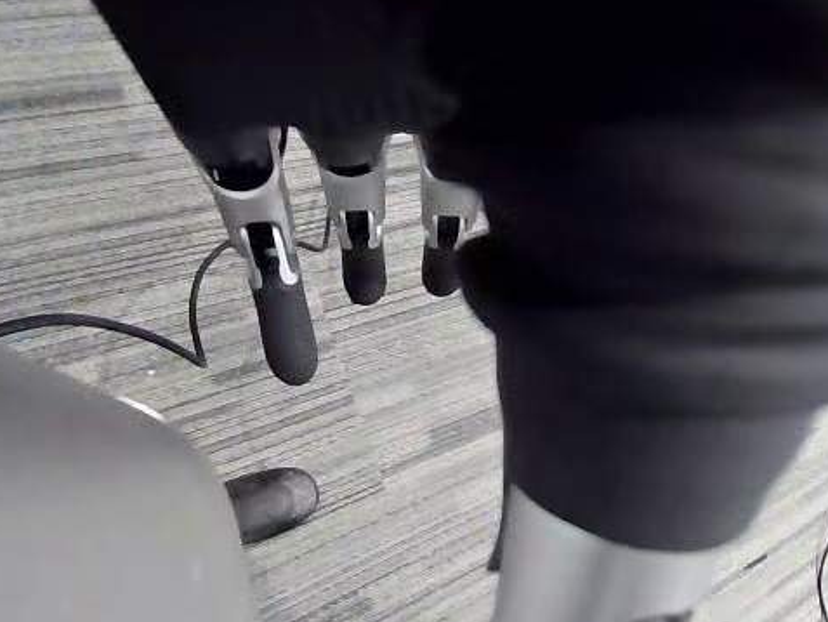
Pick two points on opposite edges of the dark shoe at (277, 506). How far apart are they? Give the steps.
Real size ≈ 6.8 cm
Endpoints: (267, 470), (284, 530)
Apparent size = sqrt((284 - 267)^2 + (530 - 470)^2) = 62 px
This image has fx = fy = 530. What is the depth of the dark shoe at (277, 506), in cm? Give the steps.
Distance from the camera = focal length * real size / apparent size = 530 * 6.8 / 62 = 58.1 cm
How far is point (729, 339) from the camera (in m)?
0.060
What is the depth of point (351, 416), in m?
0.625
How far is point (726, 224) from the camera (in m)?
0.055
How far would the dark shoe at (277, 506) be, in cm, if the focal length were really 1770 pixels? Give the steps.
Distance from the camera = focal length * real size / apparent size = 1770 * 6.8 / 62 = 194.1 cm
